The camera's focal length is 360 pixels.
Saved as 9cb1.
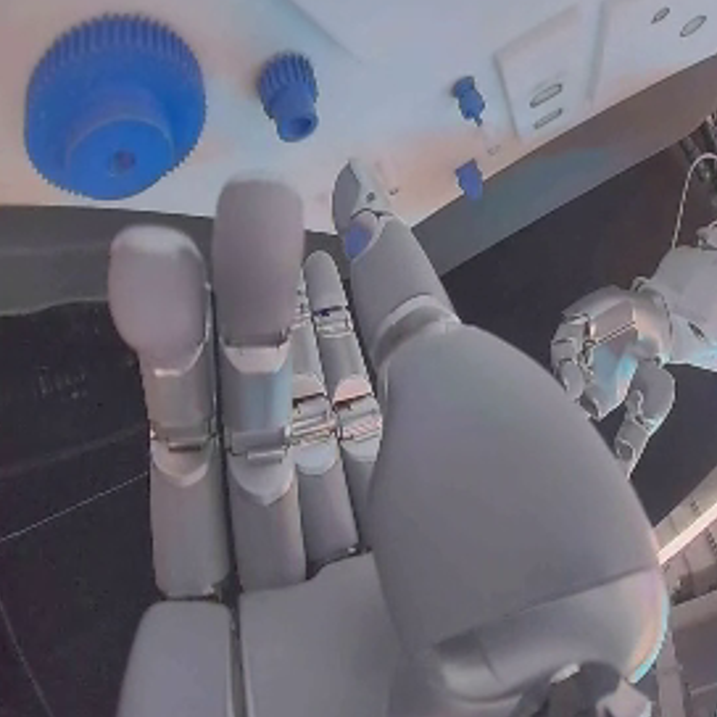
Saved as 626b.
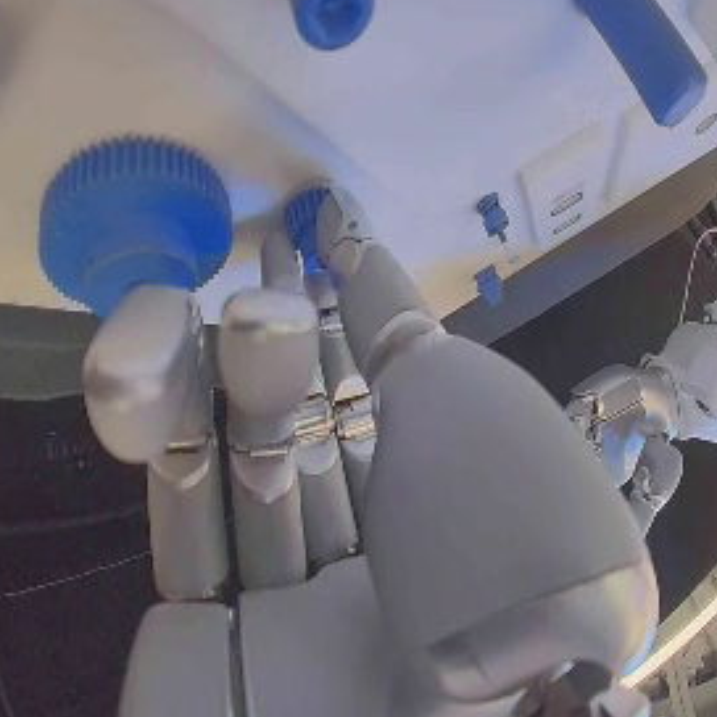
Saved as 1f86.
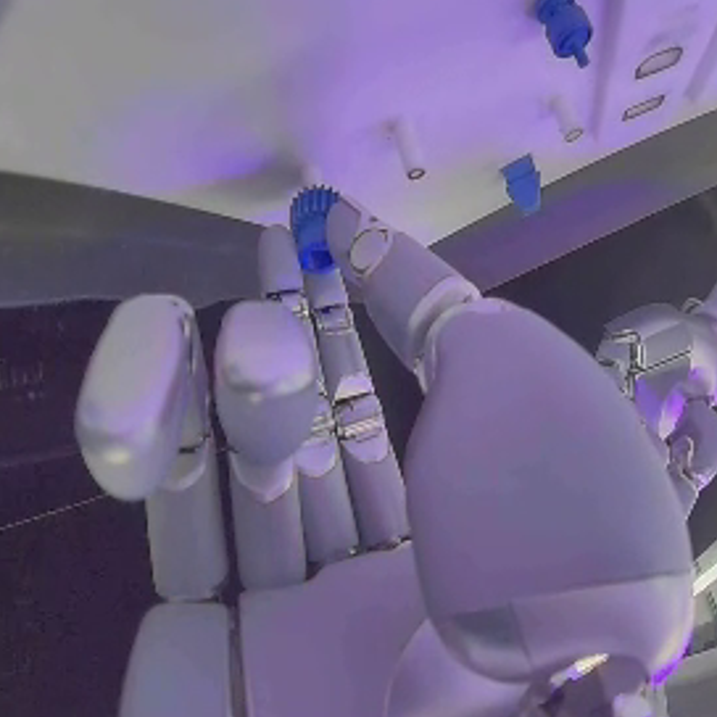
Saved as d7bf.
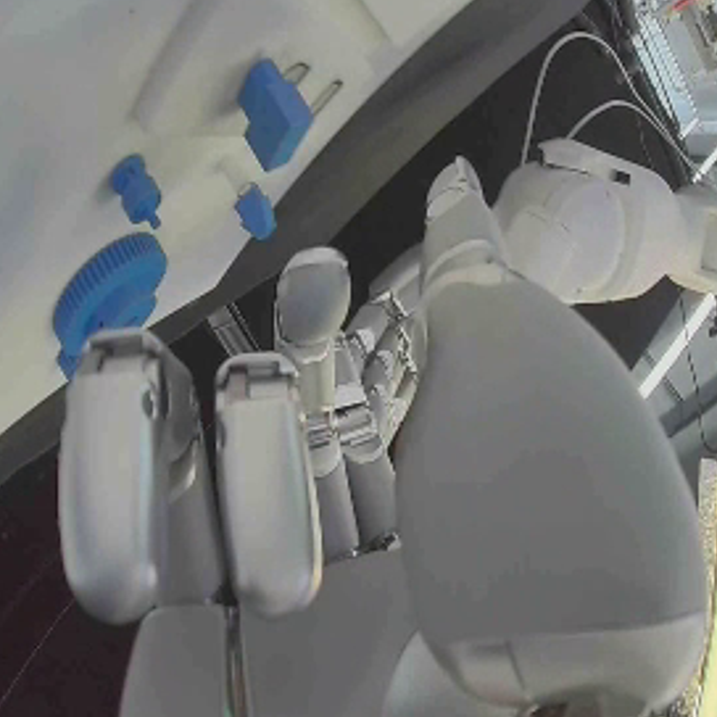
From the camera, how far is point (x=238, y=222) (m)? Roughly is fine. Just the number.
0.26
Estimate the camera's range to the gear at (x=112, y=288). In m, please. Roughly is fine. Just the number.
0.14
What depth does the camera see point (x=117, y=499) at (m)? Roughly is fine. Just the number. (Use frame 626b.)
0.61
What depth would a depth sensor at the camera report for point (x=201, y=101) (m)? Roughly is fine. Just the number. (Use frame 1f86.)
0.09
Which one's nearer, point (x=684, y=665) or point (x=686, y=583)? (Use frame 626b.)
point (x=686, y=583)
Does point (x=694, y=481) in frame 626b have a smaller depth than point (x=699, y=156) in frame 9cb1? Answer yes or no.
no
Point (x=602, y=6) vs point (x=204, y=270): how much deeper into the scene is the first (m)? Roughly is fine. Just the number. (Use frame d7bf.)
0.16
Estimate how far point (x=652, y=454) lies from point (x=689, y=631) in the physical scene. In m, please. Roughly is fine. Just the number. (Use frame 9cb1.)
2.20
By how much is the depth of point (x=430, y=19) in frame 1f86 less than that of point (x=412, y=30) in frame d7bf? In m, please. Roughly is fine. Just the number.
0.09
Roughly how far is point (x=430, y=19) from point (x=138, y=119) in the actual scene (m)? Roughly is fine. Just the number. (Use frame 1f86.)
0.09
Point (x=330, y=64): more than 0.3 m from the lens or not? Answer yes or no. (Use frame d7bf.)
no
